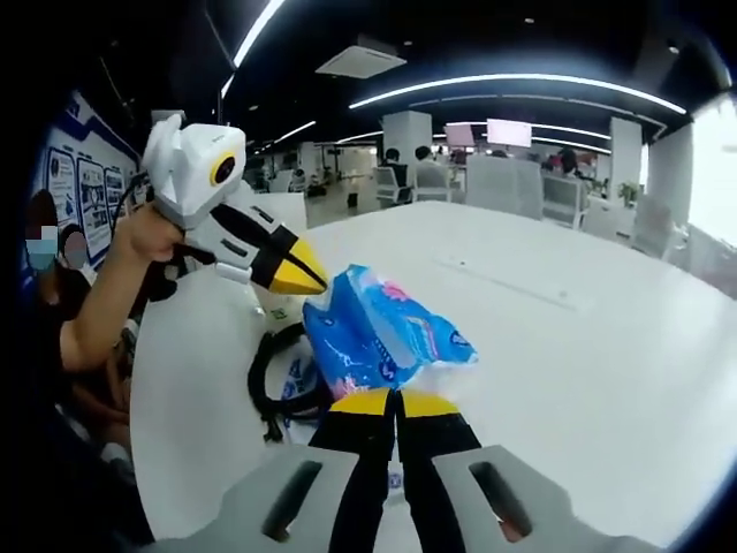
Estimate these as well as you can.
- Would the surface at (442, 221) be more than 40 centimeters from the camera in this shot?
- yep
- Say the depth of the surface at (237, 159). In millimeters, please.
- Looks like 139 millimeters.
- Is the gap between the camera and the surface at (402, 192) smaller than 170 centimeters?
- nope
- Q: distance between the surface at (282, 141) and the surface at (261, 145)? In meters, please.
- Roughly 0.498 meters in a straight line.
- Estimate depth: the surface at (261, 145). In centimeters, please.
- Maybe 432.0 centimeters.
